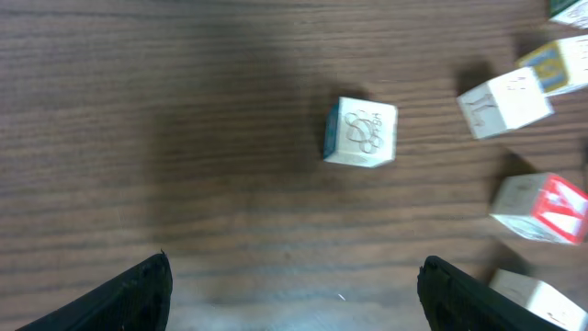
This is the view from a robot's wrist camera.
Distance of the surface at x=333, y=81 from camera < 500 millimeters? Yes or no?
yes
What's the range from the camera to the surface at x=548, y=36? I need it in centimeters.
about 21.9 centimeters
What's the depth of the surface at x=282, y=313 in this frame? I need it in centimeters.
about 16.5 centimeters
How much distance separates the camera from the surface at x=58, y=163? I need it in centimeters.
about 15.9 centimeters
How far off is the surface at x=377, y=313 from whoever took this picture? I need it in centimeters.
about 17.2 centimeters
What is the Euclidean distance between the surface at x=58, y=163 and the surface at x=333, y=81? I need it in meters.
about 0.163 meters
